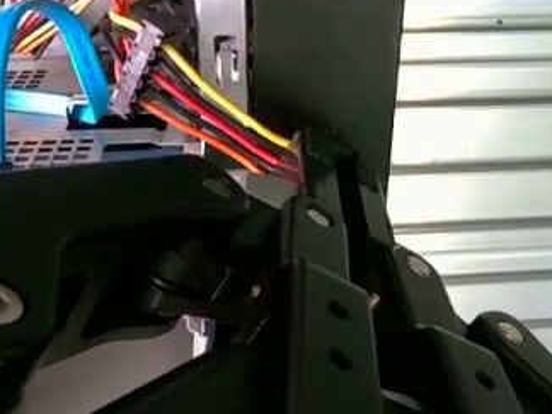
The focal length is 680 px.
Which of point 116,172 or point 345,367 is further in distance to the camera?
point 116,172

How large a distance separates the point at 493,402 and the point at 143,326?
57mm

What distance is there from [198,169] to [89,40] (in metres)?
0.112

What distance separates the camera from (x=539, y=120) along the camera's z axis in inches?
14.50

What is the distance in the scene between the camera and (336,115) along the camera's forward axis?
6.63 inches

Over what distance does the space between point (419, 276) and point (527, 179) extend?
28.8 cm

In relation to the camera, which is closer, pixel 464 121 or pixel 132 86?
pixel 132 86

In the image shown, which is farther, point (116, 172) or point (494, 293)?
point (494, 293)

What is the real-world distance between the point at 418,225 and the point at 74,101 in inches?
8.81

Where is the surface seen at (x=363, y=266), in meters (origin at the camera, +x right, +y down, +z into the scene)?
(0.017, 0.012, 0.133)

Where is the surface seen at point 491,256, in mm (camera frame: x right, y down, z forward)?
(133, 31, 413)

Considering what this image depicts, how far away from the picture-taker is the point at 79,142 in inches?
9.36

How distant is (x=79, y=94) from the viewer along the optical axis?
252mm

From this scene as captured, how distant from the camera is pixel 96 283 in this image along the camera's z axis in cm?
10.0

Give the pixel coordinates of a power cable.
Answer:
[234,120]

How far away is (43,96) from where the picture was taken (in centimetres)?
25.6

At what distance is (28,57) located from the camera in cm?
30.1

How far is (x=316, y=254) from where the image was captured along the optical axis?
0.113 m
